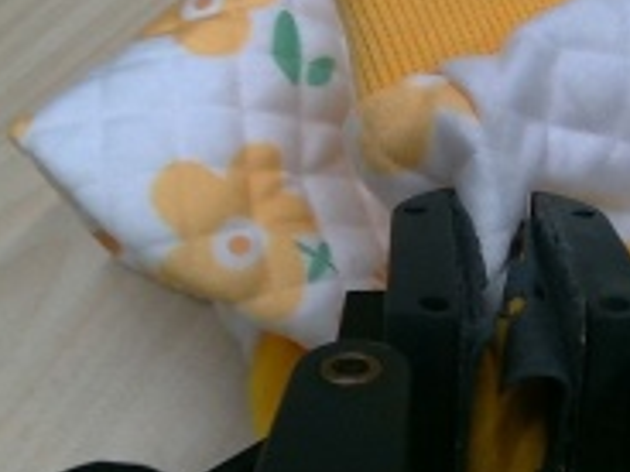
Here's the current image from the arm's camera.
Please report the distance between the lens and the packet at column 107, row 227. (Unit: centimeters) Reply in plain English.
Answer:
No packet in view, so I can't say.
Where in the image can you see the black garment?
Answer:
There isn't a black garment in this view.
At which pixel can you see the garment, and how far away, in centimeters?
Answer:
column 511, row 32, 9.6 cm
